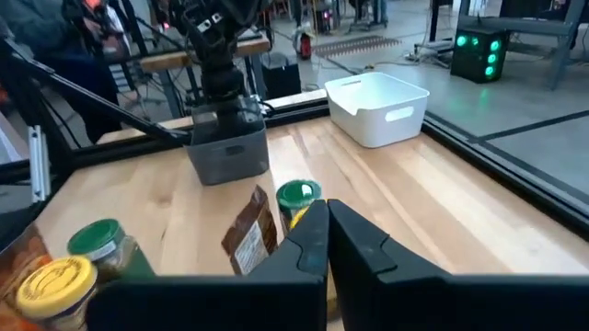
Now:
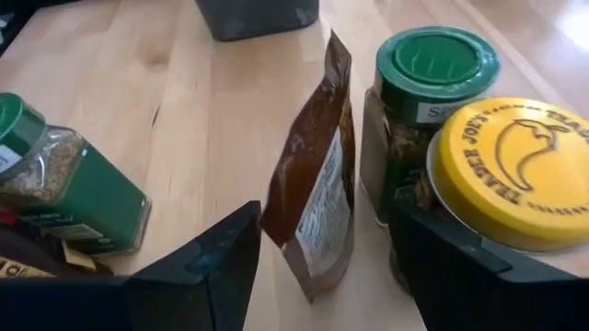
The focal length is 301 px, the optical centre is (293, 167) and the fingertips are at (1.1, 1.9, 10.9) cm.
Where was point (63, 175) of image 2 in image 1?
[127, 258]
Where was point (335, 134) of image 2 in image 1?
[255, 222]
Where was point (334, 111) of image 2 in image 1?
[254, 213]
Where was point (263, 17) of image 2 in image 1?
[233, 170]
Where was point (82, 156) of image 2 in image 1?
[135, 250]
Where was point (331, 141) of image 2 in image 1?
[253, 224]
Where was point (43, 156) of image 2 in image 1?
[122, 248]
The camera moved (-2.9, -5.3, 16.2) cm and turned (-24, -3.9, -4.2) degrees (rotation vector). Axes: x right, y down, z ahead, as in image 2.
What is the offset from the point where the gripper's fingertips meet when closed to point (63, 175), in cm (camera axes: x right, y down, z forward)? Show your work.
Match in image 1: (127, 258)
Lens distortion: small
Without the rotation = (127, 258) rotated by (24, 3.9, 4.2) degrees = (156, 117)
Shift in x = 156 − 63 = 93 px
Pixels from centre = 156 − 293 = -137 px
Depth = (focal length × move right − pixels from centre × move ahead) / shift = (301 × (-2.9) − (-137) × 16.2) / 93 = (-872.9 − (-2219.4)) / 93 = 1346.5 / 93 = 14.5 cm
Right of the camera ≈ -11.3 cm
Down from the camera ≈ 0.4 cm
From the fingertips = (right, down, depth) − fingertips = (-11.3, 0.4, 14.5) − (1.1, 1.9, 10.9) = (-12.4, -1.5, 3.6) cm
Between the fingers? no
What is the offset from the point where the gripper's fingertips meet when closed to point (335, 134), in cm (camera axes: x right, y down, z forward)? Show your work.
Match in image 1: (255, 222)
Lens distortion: small
Without the rotation = (255, 222) rotated by (24, 3.9, 4.2) degrees = (276, 92)
Shift in x = 276 − 335 = -59 px
Pixels from centre = 276 − 293 = -17 px
Depth = (focal length × move right − pixels from centre × move ahead) / shift = (301 × (-2.9) − (-17) × 16.2) / (-59) = (-872.9 − (-275.4)) / (-59) = -597.5 / (-59) = 10.1 cm
Right of the camera = (x − centre x) × depth / focal length = (335 − 293) × 10.1 / 301 = 1.4 cm
Down from the camera = (y − centre y) × depth / focal length = (134 − 167) × 10.1 / 301 = -1.1 cm
From the fingertips = (right, down, depth) − fingertips = (1.4, -1.1, 10.1) − (1.1, 1.9, 10.9) = (0.3, -3.0, -0.8) cm
Between the fingers? no
